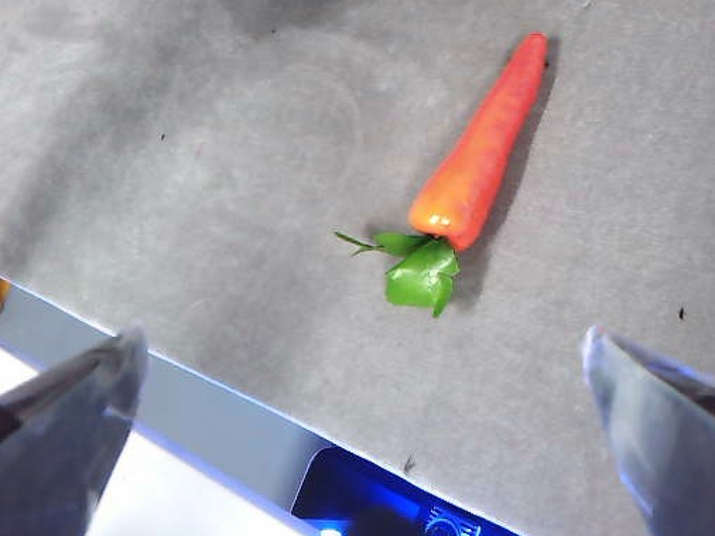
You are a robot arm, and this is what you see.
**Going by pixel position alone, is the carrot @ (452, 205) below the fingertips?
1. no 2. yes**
1. no

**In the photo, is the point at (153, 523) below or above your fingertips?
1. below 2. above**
1. below

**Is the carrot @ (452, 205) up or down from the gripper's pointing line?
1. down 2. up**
1. down

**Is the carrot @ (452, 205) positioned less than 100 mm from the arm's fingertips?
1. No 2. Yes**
1. No

